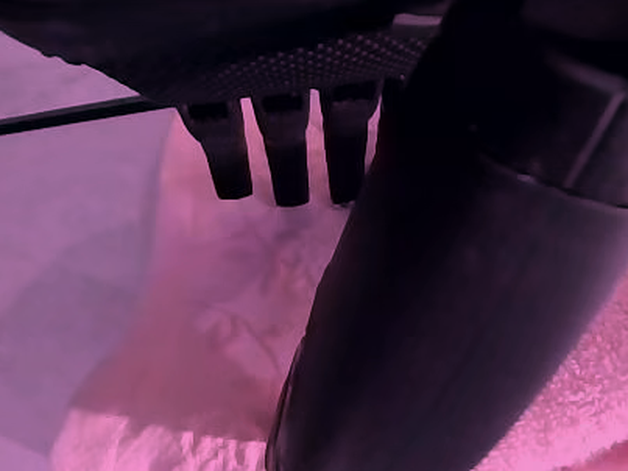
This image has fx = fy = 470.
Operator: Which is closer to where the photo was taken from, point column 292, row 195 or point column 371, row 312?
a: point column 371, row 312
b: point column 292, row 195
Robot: a
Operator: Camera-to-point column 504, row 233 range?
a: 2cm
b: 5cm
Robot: b
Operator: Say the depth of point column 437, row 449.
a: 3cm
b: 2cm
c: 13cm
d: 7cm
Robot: d
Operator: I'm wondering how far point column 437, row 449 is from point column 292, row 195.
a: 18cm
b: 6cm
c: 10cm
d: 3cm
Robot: c
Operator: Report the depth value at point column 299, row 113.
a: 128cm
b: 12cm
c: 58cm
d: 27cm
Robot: b
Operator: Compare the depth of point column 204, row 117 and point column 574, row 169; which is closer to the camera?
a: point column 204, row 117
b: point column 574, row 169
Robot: b
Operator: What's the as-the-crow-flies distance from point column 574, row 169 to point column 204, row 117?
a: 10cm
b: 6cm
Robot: a
